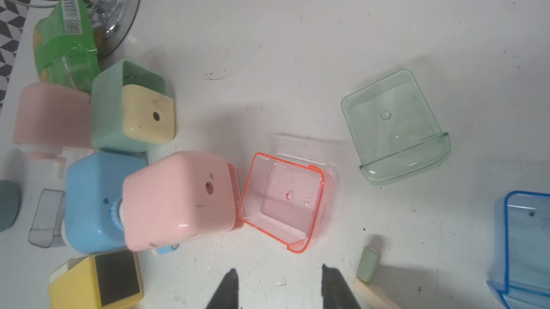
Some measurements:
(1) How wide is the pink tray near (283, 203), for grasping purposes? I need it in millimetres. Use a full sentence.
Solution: A gripper closing on the pink tray near (283, 203) needs an opening of about 71 millimetres.
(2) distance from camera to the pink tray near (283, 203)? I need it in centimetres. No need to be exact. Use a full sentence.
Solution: From where the picture was taken, the pink tray near (283, 203) is about 21 centimetres away.
